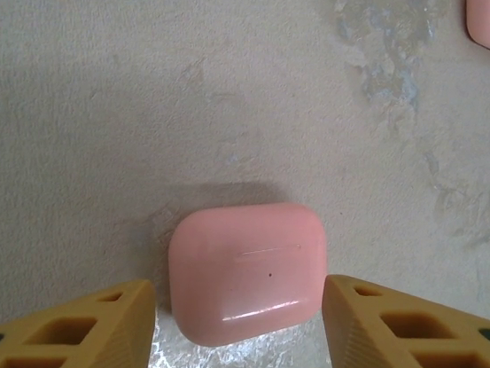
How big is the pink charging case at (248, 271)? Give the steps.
Real size ~ 4.3 cm
Endpoints: (243, 207), (253, 336)
Apparent size = sqrt((253 - 243)**2 + (336 - 207)**2) = 129 px
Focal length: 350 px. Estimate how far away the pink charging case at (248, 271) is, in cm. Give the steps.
Depth = focal length * real size / apparent size = 350 * 4.3 / 129 = 11.7 cm
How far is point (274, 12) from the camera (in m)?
0.148
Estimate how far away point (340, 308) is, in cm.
7.7
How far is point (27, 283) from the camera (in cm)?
10.0
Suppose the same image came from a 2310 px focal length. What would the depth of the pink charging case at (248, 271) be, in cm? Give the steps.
Depth = focal length * real size / apparent size = 2310 * 4.3 / 129 = 77.0 cm
